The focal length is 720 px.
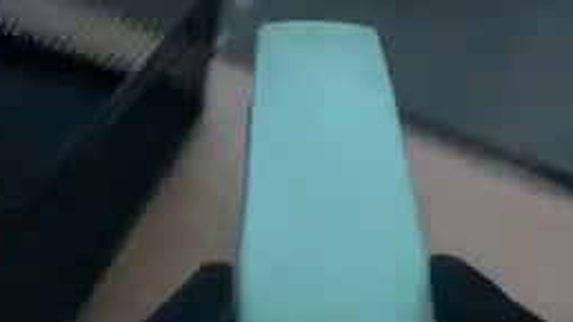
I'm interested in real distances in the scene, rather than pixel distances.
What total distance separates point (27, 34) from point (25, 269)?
10.6cm

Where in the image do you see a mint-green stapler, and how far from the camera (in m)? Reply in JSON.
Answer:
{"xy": [334, 258], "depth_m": 0.096}

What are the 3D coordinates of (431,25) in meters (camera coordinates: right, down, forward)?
(0.374, -0.350, 1.897)

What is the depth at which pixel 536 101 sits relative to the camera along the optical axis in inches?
69.39

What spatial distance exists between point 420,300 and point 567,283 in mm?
135

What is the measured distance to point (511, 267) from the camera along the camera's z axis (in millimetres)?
210

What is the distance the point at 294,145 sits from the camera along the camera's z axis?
0.374 ft

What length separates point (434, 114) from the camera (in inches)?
64.80

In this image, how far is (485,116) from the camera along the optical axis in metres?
1.68

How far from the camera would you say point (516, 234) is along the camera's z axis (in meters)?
0.22

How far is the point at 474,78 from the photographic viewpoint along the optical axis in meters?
1.77

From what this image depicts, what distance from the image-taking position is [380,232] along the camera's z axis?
10.1 centimetres

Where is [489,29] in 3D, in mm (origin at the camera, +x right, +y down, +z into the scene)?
(532, -345, 1934)

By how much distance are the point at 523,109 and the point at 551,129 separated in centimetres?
8.0

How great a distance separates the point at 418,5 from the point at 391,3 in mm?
76
